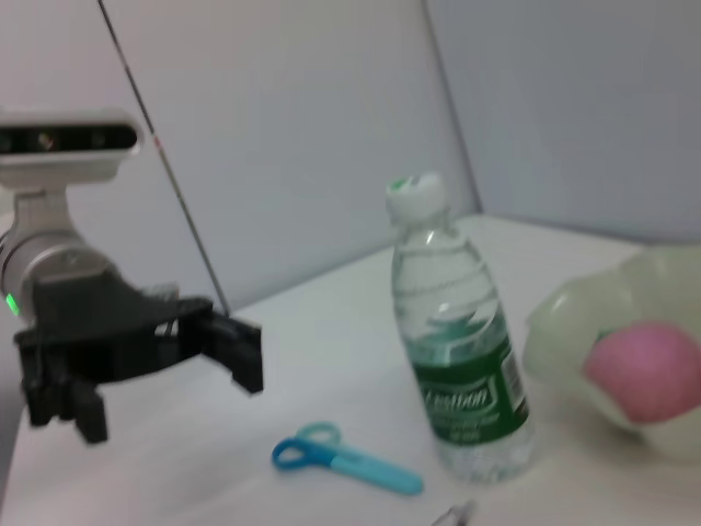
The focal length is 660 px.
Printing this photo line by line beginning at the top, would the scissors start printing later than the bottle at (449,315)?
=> yes
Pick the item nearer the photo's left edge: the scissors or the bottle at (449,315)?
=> the scissors
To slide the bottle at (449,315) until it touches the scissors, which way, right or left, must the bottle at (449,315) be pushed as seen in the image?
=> left
